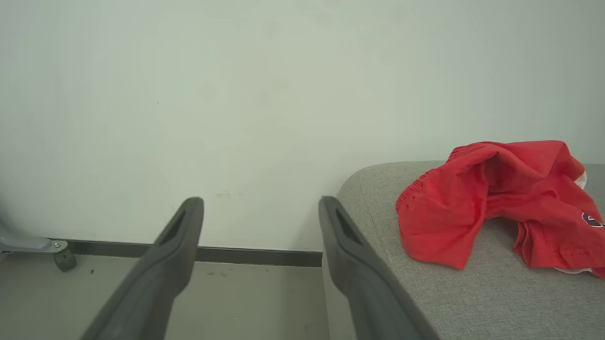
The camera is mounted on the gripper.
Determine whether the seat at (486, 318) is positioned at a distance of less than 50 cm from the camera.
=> Yes
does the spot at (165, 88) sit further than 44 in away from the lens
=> No
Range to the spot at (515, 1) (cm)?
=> 48.4 cm
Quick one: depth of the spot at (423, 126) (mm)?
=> 572 mm
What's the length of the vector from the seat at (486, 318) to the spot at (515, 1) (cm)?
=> 47.8 cm
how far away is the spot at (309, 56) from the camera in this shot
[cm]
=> 52.0 cm
